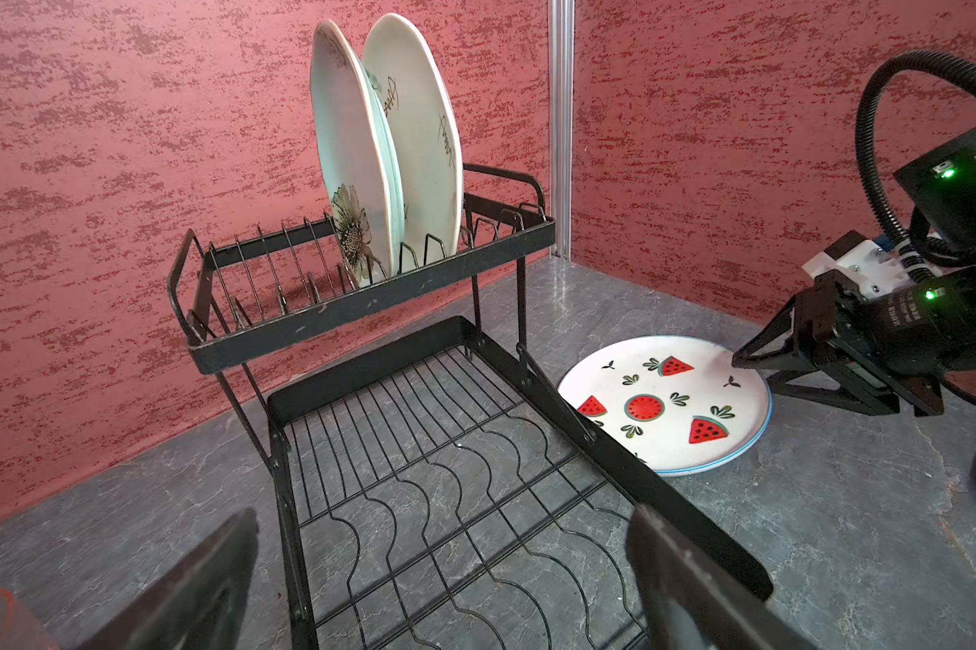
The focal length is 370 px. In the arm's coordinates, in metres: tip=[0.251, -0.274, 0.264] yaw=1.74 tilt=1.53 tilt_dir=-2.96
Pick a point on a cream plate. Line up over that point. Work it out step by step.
Cream plate: pixel (426, 136)
Spot straight below the gripper: below the picture
Gap right in the picture: about -0.001 m
Gap up in the picture: about 0.264 m
Picture right, in the arm's axes = (cos(yaw), sin(yaw)) = (cos(1.74), sin(1.74)) = (-0.168, 0.986)
Picture up, in the arm's axes = (-sin(yaw), cos(yaw)) = (-0.986, -0.168)
Move = gap right * picture right + gap up * picture up = -0.001 * (-0.168, 0.986) + 0.264 * (-0.986, -0.168) = (-0.260, -0.045) m
Goal = tip + move = (0.251, -0.274) + (-0.260, -0.045) = (-0.009, -0.319) m
Length of the move = sqrt((-0.260)^2 + (-0.045)^2) = 0.264 m
Lined up before moving (within 0.02 m)? 0.264 >= 0.02, so no
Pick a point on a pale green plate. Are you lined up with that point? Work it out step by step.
Pale green plate: pixel (352, 160)
Spot straight below the gripper: below the picture
Gap right in the picture: about -0.072 m
Gap up in the picture: about 0.304 m
Picture right, in the arm's axes = (cos(yaw), sin(yaw)) = (cos(1.74), sin(1.74)) = (-0.168, 0.986)
Picture up, in the arm's axes = (-sin(yaw), cos(yaw)) = (-0.986, -0.168)
Move = gap right * picture right + gap up * picture up = -0.072 * (-0.168, 0.986) + 0.304 * (-0.986, -0.168) = (-0.288, -0.122) m
Goal = tip + move = (0.251, -0.274) + (-0.288, -0.122) = (-0.037, -0.396) m
Length of the move = sqrt((-0.288)^2 + (-0.122)^2) = 0.313 m
Lined up (within 0.02 m)? 0.313 >= 0.02, so no
